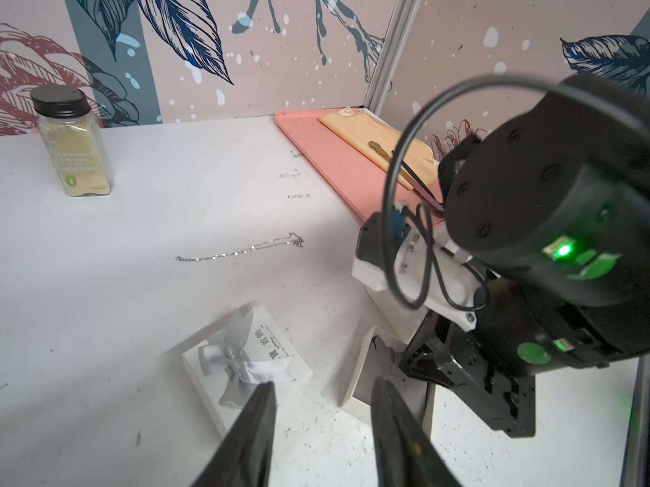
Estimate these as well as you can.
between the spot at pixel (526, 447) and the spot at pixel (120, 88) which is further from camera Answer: The spot at pixel (120, 88)
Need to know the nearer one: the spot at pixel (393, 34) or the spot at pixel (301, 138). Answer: The spot at pixel (301, 138)
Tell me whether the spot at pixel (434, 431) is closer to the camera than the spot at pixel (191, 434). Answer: Nope
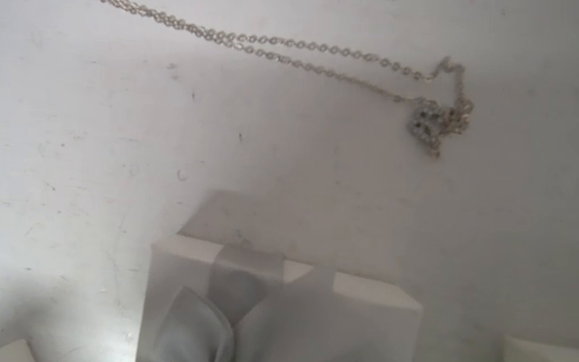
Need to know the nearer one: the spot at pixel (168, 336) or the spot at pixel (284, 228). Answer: The spot at pixel (168, 336)
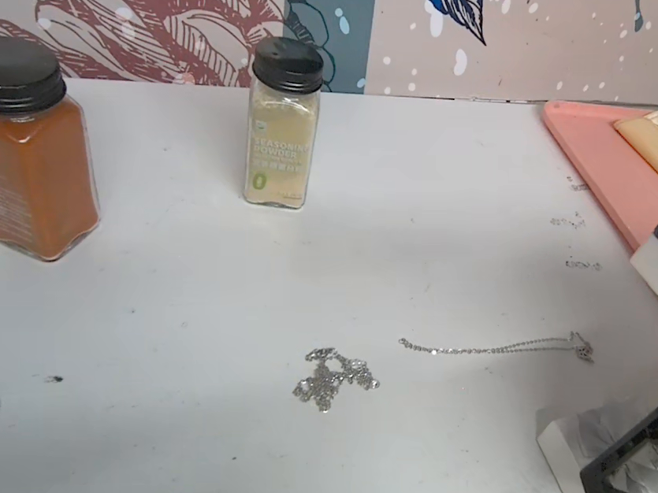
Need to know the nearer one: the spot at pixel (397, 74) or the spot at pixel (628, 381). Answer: The spot at pixel (628, 381)
